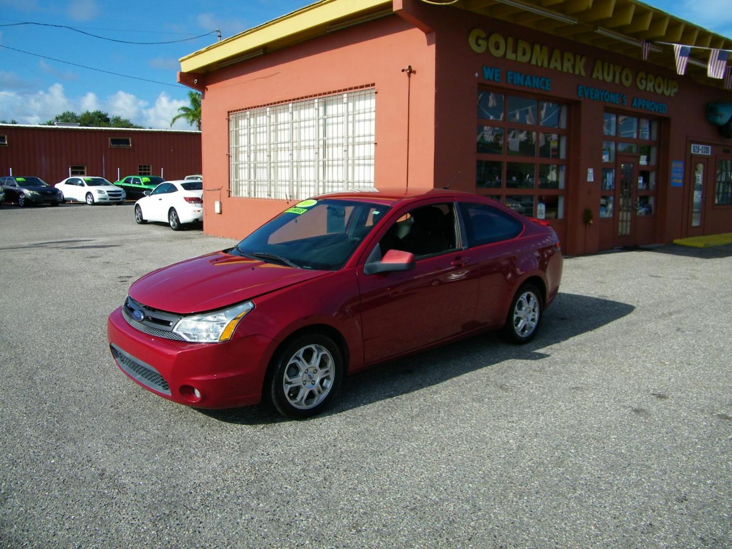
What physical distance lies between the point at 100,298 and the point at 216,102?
8196 mm

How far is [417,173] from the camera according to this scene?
981 cm

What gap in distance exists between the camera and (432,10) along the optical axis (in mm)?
9289

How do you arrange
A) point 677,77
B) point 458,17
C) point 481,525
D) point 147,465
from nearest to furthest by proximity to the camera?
point 481,525 < point 147,465 < point 458,17 < point 677,77

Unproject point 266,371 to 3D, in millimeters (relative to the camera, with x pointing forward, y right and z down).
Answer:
(4004, -660, 643)

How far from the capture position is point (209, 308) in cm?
395

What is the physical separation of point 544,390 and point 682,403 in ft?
3.34

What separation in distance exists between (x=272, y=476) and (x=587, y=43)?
11.3 metres

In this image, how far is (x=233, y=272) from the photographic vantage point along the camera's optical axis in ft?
14.8

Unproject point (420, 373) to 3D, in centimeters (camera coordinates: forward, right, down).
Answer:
(522, 47, 86)

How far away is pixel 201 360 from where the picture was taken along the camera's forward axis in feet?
12.6

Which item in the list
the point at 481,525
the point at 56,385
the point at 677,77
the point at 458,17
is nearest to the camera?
the point at 481,525

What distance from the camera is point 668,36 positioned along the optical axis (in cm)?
1239

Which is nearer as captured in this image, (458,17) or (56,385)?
(56,385)

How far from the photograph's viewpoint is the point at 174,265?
16.9 feet

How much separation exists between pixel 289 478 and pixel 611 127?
40.1 feet

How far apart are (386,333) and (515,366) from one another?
1.48m

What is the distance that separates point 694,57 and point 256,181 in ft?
34.0

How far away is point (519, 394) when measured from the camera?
4.77 metres

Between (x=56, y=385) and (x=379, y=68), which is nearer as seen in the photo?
(x=56, y=385)

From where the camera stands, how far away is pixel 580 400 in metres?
4.64

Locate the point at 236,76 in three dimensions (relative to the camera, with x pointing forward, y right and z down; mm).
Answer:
(14055, -3012, -4592)

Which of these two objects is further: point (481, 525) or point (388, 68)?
point (388, 68)
